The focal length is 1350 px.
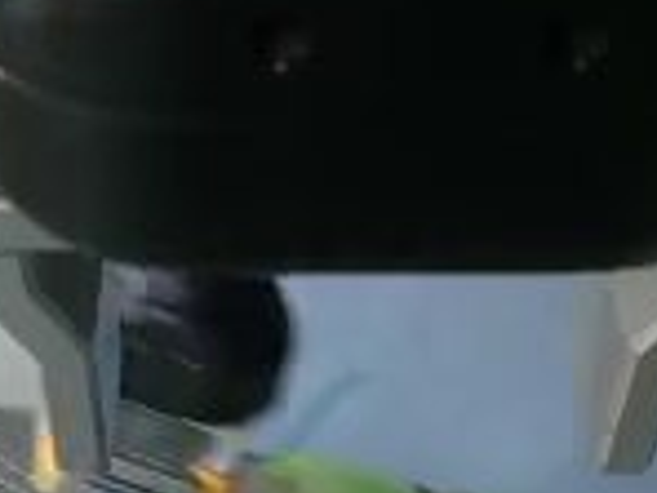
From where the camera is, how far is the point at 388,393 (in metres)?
0.795

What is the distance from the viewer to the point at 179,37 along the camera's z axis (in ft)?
0.264

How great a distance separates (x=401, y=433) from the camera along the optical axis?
0.772 metres

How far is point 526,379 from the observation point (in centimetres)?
86.1

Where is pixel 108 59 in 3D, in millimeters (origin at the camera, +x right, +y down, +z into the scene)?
(-13, -11, 81)

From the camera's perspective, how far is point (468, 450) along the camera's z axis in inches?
30.83

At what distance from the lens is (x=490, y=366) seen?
85.7 centimetres

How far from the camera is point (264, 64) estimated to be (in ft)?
0.269

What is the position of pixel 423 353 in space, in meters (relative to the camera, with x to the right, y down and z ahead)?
(0.059, 0.066, 0.841)

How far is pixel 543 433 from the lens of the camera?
821 millimetres

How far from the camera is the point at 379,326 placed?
0.845m

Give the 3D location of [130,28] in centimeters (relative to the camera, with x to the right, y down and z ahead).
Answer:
(-1.2, -1.3, 8.0)
